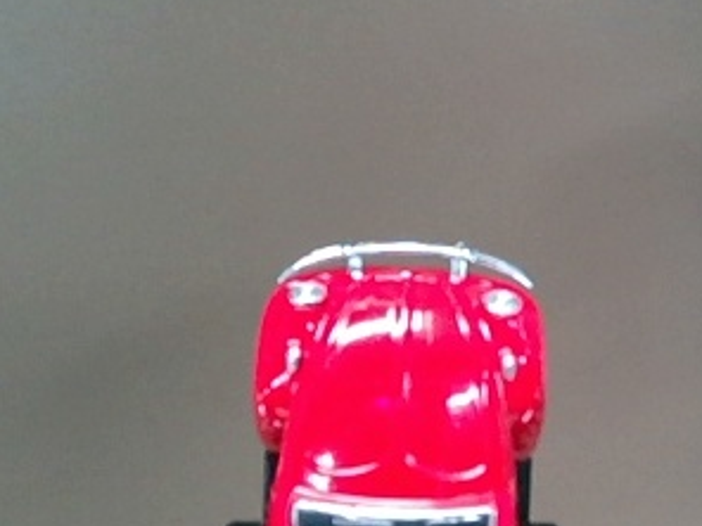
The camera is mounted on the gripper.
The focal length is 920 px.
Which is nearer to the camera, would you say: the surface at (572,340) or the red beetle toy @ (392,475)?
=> The red beetle toy @ (392,475)
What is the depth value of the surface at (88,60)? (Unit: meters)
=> 0.346 m
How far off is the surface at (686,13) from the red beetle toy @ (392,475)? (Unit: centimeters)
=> 27.0 cm
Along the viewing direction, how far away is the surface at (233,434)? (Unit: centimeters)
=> 39.2 cm
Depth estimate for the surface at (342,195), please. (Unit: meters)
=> 0.357 m
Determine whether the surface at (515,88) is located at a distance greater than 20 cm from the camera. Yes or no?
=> Yes
